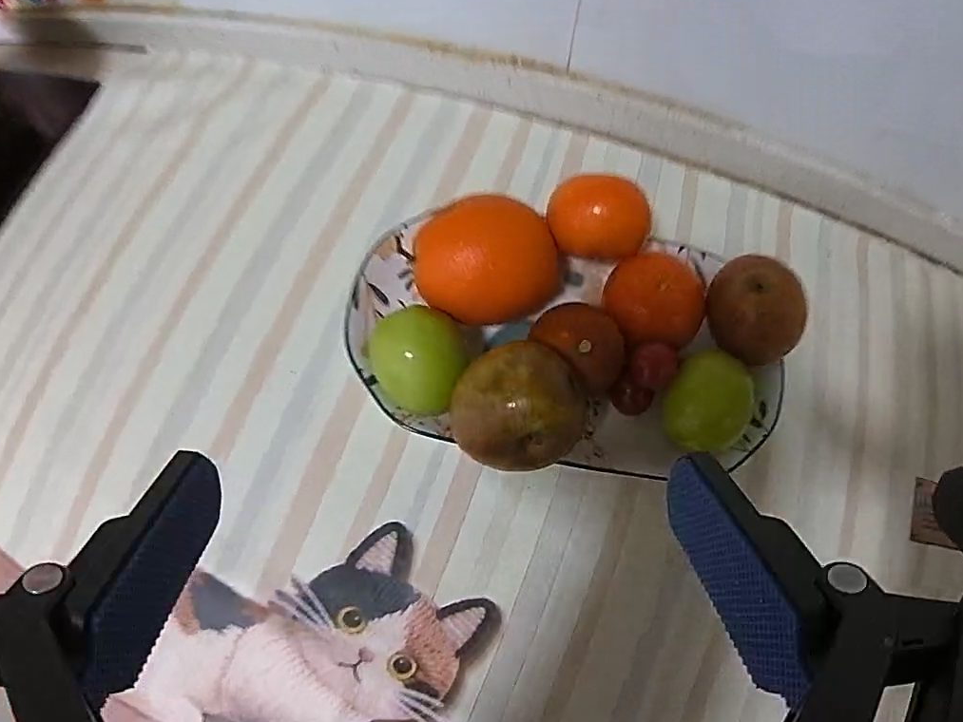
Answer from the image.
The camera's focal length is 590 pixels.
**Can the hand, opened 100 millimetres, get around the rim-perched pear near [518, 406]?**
Yes

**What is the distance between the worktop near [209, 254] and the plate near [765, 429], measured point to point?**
Around 394 millimetres

